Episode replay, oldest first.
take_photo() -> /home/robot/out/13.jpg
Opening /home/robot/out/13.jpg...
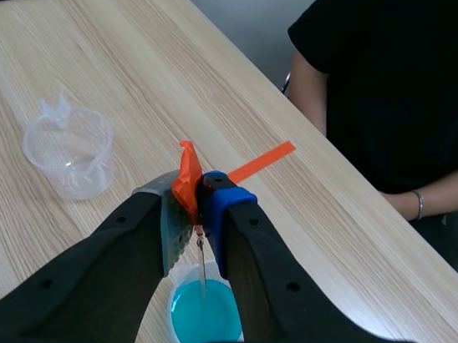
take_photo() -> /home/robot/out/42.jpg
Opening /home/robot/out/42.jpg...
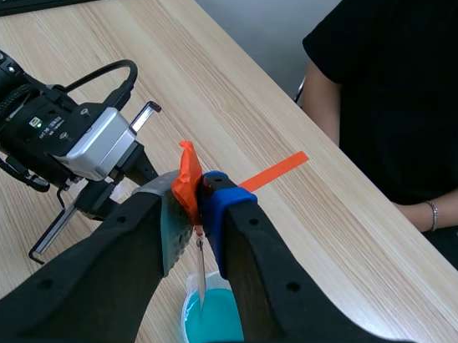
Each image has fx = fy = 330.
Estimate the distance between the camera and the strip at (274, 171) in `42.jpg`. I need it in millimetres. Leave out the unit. 506
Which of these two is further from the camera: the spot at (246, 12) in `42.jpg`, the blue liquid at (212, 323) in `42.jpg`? spot at (246, 12) in `42.jpg`
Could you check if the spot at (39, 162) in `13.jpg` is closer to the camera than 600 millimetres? yep
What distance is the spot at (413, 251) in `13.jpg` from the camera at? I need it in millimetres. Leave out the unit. 473
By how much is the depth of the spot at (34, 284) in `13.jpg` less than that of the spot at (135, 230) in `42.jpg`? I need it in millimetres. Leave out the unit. 23
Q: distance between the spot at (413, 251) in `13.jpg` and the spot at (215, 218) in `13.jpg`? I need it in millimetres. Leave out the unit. 472
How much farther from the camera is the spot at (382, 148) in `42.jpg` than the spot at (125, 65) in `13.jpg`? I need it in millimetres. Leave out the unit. 102
